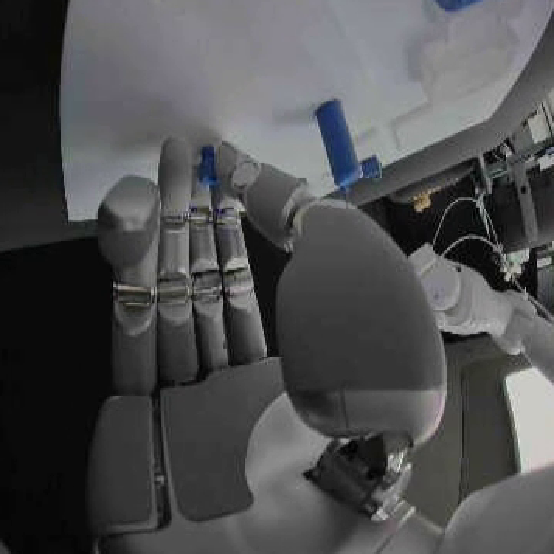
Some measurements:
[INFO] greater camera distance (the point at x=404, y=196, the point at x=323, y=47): point at x=404, y=196
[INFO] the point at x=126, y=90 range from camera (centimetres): 6
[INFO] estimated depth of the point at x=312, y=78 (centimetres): 9
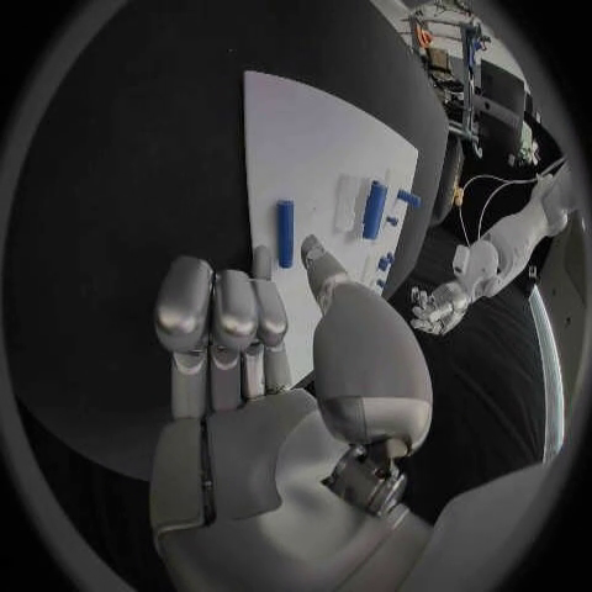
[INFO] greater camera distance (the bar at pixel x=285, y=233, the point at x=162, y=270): bar at pixel x=285, y=233
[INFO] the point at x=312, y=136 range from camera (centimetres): 12
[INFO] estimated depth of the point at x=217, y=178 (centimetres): 10
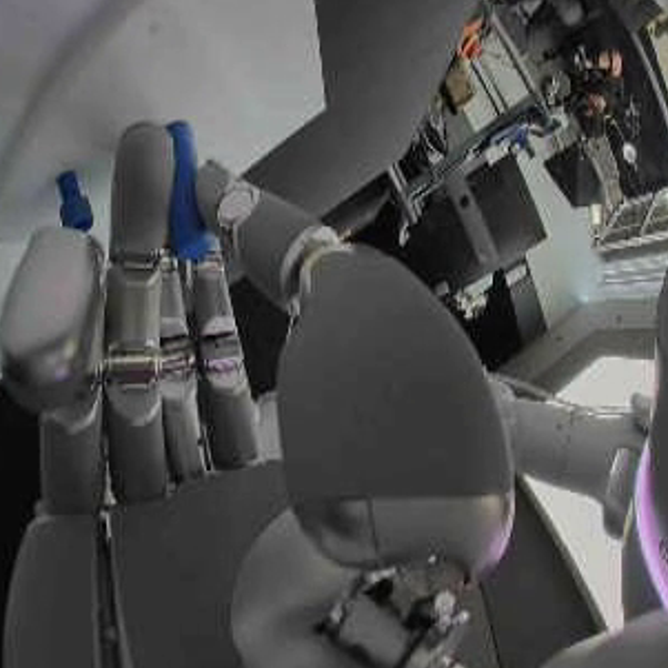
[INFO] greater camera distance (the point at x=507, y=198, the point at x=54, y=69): point at x=507, y=198
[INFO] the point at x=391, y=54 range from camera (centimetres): 18
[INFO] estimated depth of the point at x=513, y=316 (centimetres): 297
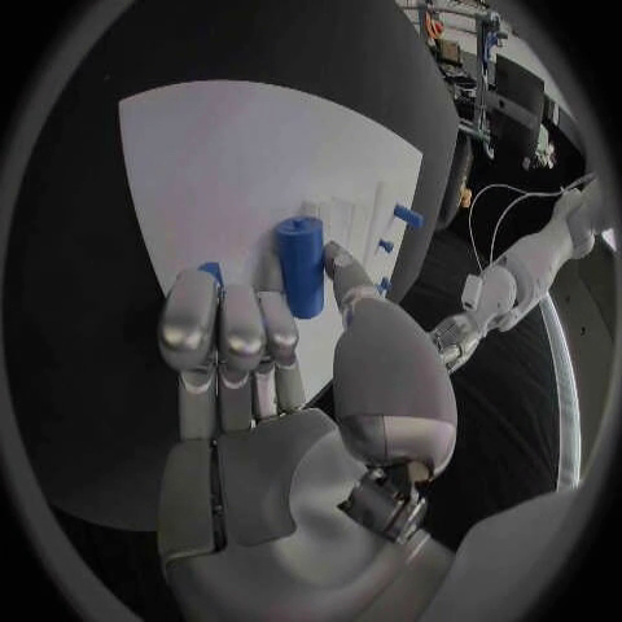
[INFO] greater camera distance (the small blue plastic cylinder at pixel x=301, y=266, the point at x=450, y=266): point at x=450, y=266
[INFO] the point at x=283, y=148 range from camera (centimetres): 9
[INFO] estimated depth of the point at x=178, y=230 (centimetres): 7
